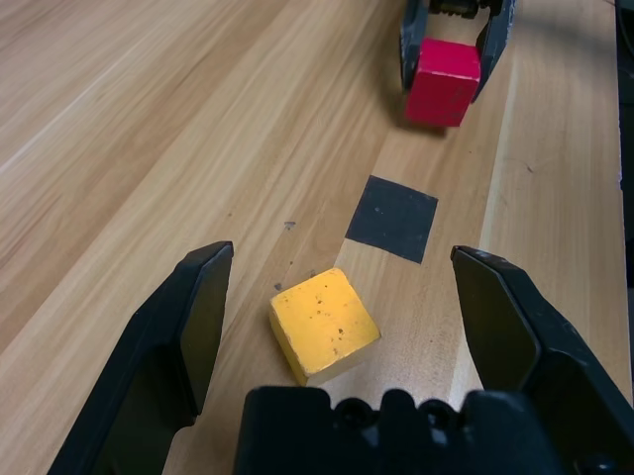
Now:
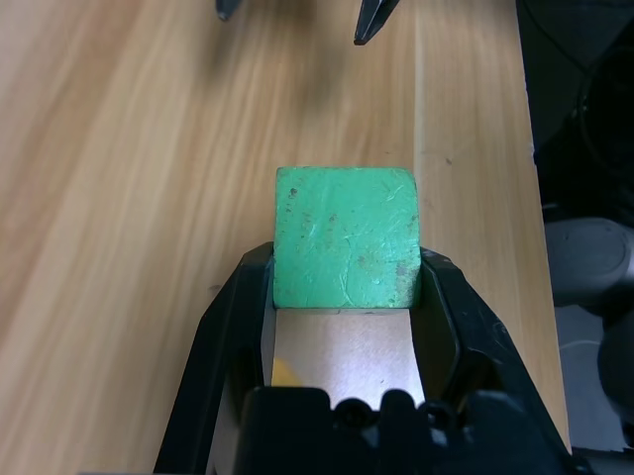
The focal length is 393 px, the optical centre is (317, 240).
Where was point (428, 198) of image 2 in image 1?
[504, 195]
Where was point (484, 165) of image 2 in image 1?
[566, 180]
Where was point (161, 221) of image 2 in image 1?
[257, 163]
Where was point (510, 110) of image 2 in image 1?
[600, 140]
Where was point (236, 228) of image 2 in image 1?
[319, 182]
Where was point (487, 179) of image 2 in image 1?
[568, 192]
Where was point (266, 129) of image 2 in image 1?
[363, 113]
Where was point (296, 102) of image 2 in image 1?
[393, 99]
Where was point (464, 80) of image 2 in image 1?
[555, 108]
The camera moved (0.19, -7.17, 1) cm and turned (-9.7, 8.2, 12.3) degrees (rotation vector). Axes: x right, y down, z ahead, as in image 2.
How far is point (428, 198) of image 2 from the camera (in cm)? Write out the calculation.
Match in image 1: (504, 195)
Lens distortion: small
Without the rotation = (504, 195) rotated by (9.7, -8.2, -12.3) degrees = (425, 97)
Parallax in y = 97 − 198 = -101 px
Pixels from centre = 97 − 240 = -143 px
Depth = (focal length × move down − pixels from centre × move ahead) / parallax = (393 × (-7.17) − (-143) × 1) / (-101) = (-2817.81 − (-143)) / (-101) = -2674.81 / (-101) = 26.5 cm
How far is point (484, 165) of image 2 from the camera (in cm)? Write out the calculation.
Match in image 1: (566, 180)
Lens distortion: small
Without the rotation = (566, 180) rotated by (9.7, -8.2, -12.3) degrees = (479, 71)
Parallax in y = 71 − 165 = -94 px
Pixels from centre = 71 − 240 = -169 px
Depth = (focal length × move down − pixels from centre × move ahead) / parallax = (393 × (-7.17) − (-169) × 1) / (-94) = (-2817.81 − (-169)) / (-94) = -2648.81 / (-94) = 28.2 cm
